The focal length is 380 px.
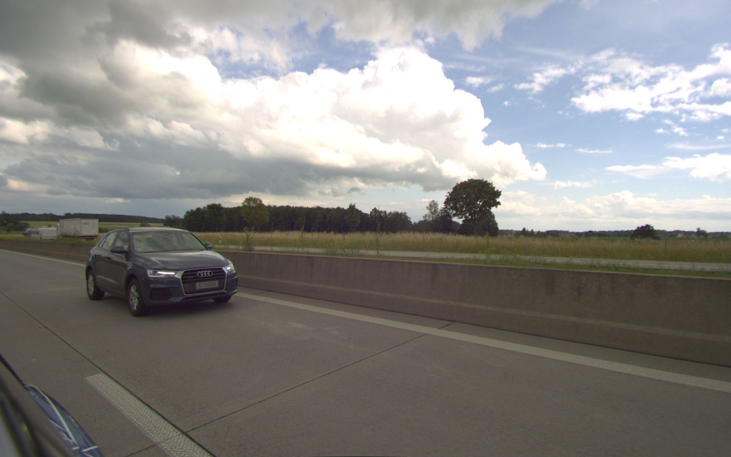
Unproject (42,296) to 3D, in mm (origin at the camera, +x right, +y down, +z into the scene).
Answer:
(-7629, 1622, 9117)

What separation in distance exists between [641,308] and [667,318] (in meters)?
0.27

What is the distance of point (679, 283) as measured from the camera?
4.38m

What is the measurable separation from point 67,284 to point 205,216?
64.5 m

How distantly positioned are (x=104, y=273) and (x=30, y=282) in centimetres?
568

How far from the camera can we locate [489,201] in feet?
120

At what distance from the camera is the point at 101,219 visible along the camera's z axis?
6397 centimetres

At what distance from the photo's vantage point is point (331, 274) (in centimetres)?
806

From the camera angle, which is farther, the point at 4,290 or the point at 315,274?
the point at 4,290

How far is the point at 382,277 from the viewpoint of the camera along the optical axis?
7.10 metres

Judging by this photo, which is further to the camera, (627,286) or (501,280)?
(501,280)

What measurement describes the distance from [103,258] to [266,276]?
12.3ft

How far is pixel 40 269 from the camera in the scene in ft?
55.0

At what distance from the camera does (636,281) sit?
4.62 meters

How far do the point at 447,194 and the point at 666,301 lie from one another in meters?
37.3

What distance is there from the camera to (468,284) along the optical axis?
603 centimetres

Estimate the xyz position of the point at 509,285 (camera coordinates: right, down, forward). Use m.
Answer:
(2.22, 0.84, 5.62)

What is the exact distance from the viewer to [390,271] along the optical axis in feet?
23.2

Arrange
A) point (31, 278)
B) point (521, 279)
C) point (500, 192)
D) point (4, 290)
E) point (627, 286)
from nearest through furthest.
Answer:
point (627, 286), point (521, 279), point (4, 290), point (31, 278), point (500, 192)

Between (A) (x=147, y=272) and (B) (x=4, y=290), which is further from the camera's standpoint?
(B) (x=4, y=290)

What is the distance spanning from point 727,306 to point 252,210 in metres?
65.0

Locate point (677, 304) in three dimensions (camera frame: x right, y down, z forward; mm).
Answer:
(3645, 861, 4364)

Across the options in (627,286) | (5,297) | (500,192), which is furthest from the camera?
(500,192)
